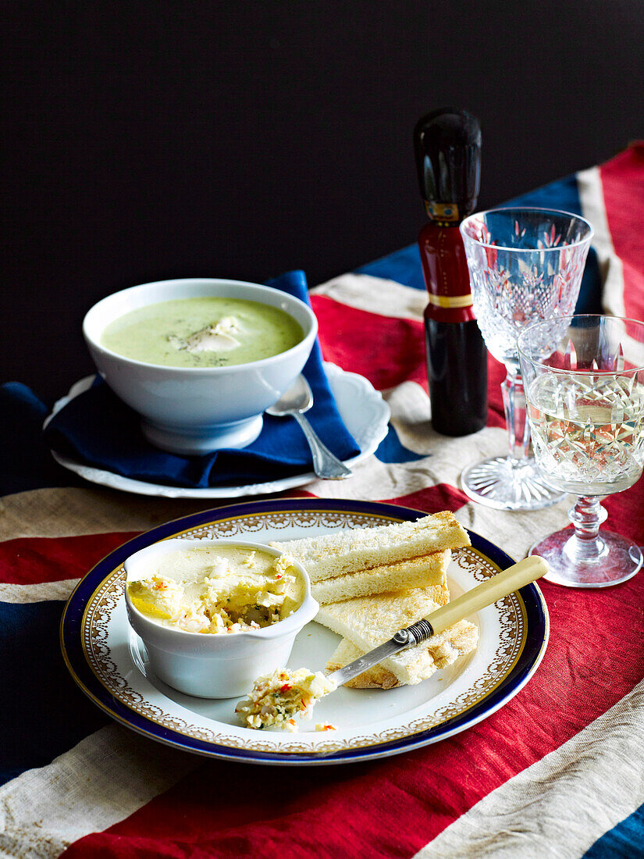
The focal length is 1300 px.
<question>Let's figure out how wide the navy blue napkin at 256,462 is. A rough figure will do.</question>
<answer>Approximately 19 centimetres.</answer>
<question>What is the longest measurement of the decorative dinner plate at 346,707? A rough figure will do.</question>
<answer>24 centimetres or so.</answer>
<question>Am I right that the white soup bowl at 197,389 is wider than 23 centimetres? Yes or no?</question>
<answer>No.</answer>
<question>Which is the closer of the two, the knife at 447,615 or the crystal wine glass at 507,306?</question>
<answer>The knife, by the look of it.</answer>
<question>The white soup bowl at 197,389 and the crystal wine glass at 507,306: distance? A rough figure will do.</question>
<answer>The distance is about 20 centimetres.</answer>
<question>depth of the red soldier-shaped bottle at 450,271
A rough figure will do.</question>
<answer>It's 86 centimetres away.</answer>
